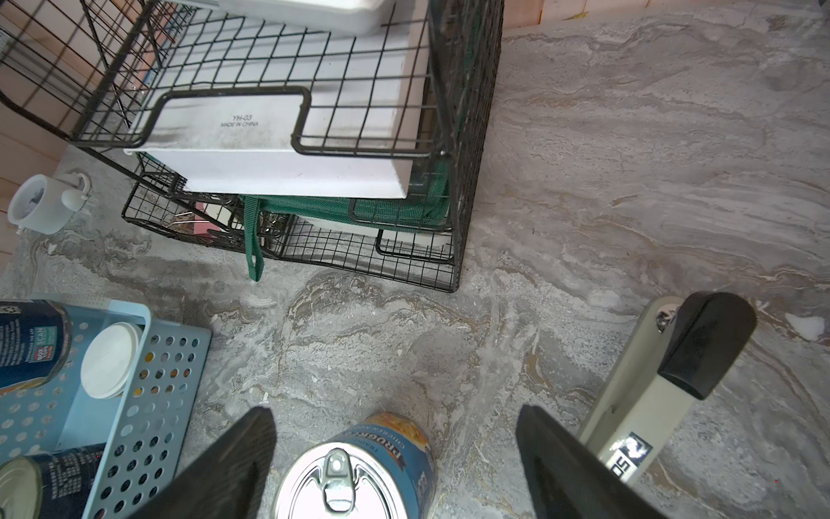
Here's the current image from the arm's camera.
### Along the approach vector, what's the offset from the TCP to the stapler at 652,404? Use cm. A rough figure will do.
About 7 cm.

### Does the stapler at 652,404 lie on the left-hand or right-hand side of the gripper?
For the stapler at 652,404, it's right.

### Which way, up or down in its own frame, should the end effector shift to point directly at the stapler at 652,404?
It's down.

